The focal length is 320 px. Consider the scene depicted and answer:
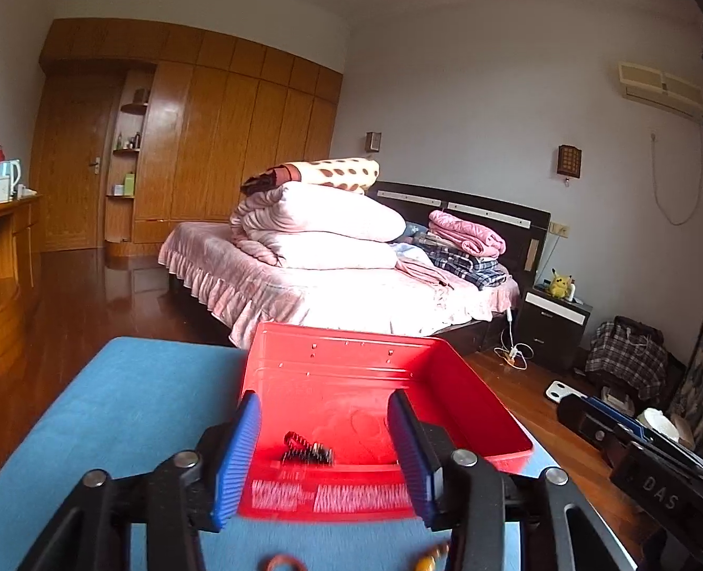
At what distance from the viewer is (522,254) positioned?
7.454 ft

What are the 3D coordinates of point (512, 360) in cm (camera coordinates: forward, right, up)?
(184.1, 103.4, -45.5)

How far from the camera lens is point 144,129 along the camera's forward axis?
7.794 ft

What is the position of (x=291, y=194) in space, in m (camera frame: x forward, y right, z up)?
(1.063, -0.201, 0.313)

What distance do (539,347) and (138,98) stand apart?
4.123m

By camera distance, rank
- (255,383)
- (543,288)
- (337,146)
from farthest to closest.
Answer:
(337,146)
(543,288)
(255,383)

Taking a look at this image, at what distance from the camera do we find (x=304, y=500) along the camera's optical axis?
182 millimetres

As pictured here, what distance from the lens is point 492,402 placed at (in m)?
0.295

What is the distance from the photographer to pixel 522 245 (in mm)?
2265

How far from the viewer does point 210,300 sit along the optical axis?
4.278ft

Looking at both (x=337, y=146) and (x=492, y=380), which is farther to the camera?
(x=337, y=146)

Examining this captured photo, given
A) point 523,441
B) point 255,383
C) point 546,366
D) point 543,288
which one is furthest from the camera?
point 543,288

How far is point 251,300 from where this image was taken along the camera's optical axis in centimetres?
108.3

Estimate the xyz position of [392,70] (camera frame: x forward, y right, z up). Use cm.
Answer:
(309.0, 52.0, 246.3)

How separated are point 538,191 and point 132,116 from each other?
3.803m

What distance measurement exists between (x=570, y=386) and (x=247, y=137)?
367.2 cm

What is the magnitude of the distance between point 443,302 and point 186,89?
3102mm

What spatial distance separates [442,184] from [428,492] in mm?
3049

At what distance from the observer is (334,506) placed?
18.8 cm

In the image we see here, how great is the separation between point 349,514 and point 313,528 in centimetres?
2.9

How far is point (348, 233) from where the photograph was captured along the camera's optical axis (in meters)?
1.281

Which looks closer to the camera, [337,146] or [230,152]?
[230,152]

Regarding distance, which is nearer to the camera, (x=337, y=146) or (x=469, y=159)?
(x=469, y=159)
